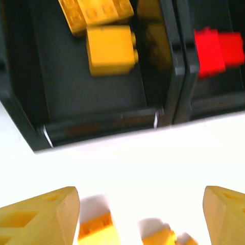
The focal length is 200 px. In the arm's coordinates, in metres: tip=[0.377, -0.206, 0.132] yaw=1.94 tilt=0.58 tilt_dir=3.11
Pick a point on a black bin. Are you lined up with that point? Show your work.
Black bin: at (96, 94)
Where the gripper would land: (113, 165)
Error right in the image ≈ -0.017 m
Error up in the image ≈ 0.072 m
Image right, in the arm's axes = (cos(yaw), sin(yaw)) = (cos(1.94), sin(1.94)) = (-0.361, 0.933)
Image up, in the arm's axes = (-sin(yaw), cos(yaw)) = (-0.933, -0.361)
Move = error right × image right + error up × image up = -0.017 × (-0.361, 0.933) + 0.072 × (-0.933, -0.361) = (-0.061, -0.042) m
Target = tip + move = (0.377, -0.206) + (-0.061, -0.042) = (0.316, -0.248) m
Distance to move = √((-0.061)² + (-0.042)²) = 0.074 m
Lined up (within 0.02 m)? 0.074 ≥ 0.02, so no
